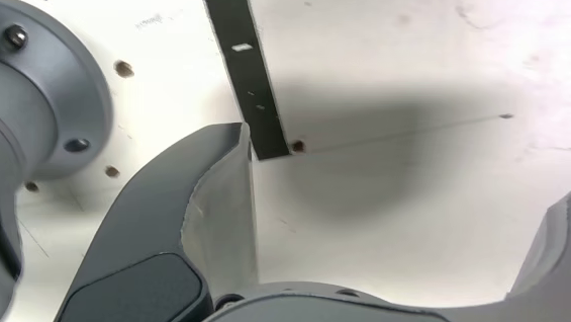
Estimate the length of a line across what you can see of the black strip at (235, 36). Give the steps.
Real size ~ 1.9 cm
Edges: (218, 42), (255, 31)
Size in pixels = sqrt((255 - 218)**2 + (42 - 31)**2) = 39 px
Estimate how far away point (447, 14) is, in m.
0.180
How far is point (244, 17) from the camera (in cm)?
18.6
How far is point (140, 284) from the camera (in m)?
0.070
